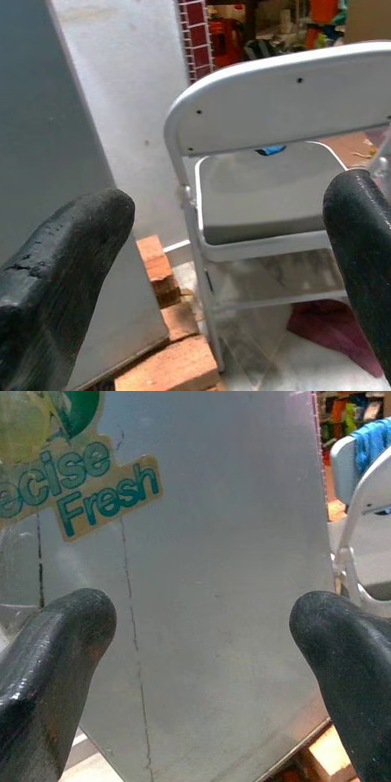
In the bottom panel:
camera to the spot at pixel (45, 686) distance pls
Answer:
I'd estimate 2.4 in.
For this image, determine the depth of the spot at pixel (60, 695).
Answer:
2.6 in or so.
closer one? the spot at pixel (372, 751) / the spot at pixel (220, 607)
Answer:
the spot at pixel (372, 751)
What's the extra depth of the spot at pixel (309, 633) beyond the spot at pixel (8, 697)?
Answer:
It's 1.5 in farther away.
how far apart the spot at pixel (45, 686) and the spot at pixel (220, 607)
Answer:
approx 16.0 in
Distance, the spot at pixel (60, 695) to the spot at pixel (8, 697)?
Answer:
0.5 in
